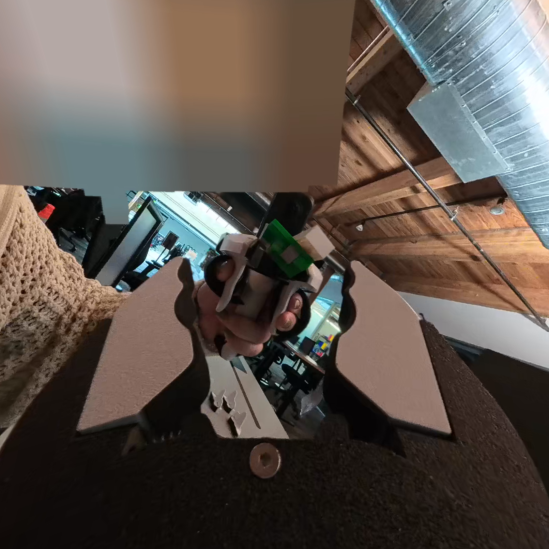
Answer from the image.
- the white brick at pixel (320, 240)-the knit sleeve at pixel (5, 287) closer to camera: white brick
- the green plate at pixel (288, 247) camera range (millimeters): 146
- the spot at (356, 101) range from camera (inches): 88
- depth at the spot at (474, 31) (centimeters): 123
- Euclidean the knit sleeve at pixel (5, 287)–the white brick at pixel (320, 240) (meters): 0.29
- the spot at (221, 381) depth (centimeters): 103
